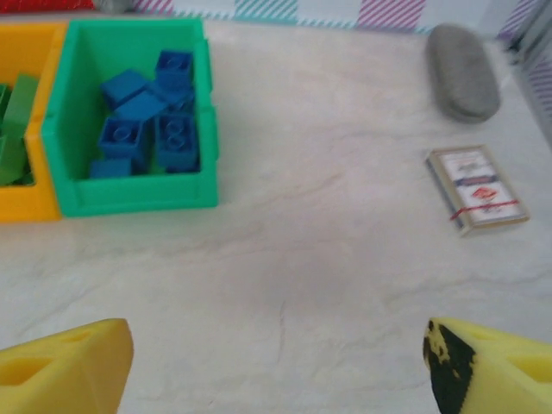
camera-nearest of the point at <156, 188> and the point at <447, 205>:
point at <156, 188>
camera-nearest of the point at <35, 364> and the point at <283, 400>:
point at <35, 364>
camera-nearest of the point at <50, 20> and the point at <95, 264>:
point at <95, 264>
distance the point at <156, 188> to the point at <50, 20> (centimeters):
34.0
the point at <486, 193> depth estimate (centimeters):
31.2
the point at <447, 205> distance from the point at <486, 193> (centimeters):
3.4
